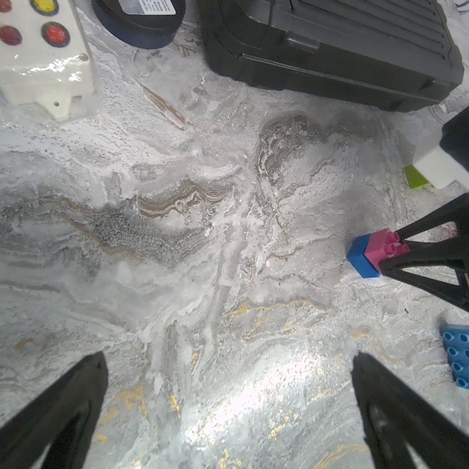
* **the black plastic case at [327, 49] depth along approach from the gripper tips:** 22.3cm
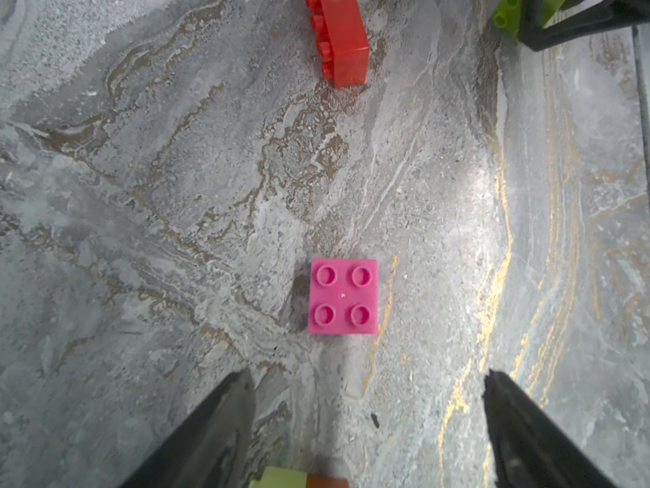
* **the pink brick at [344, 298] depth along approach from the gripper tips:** 5.7cm
